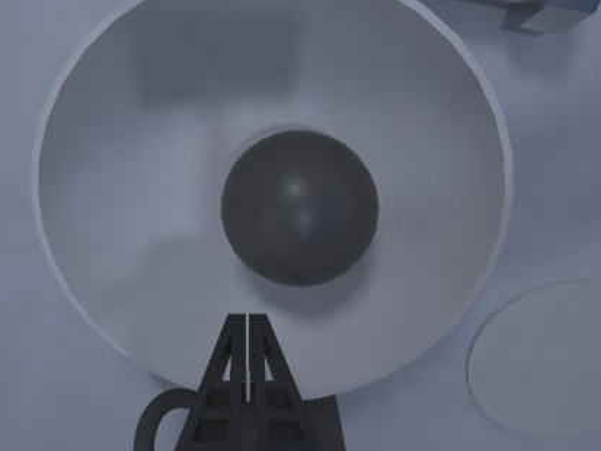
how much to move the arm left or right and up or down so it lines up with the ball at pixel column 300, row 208 1.9 cm right, 1.9 cm up
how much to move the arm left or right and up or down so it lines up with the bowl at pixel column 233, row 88 0.6 cm left, 5.1 cm up
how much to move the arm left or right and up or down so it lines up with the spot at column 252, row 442 0.4 cm right, 10.4 cm down
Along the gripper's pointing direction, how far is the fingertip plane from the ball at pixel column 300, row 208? 4.2 cm
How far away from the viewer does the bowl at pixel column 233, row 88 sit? 23.6 cm
